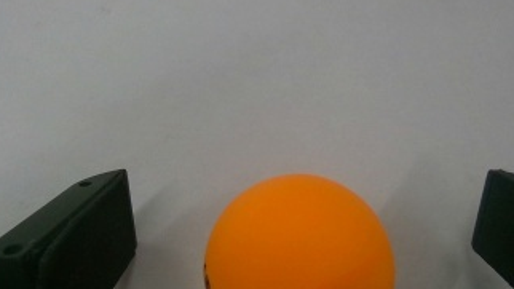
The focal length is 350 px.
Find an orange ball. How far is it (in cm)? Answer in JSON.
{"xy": [300, 259], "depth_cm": 6.1}
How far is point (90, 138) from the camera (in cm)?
11.0
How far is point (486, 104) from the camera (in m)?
0.126
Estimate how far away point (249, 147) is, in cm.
11.2
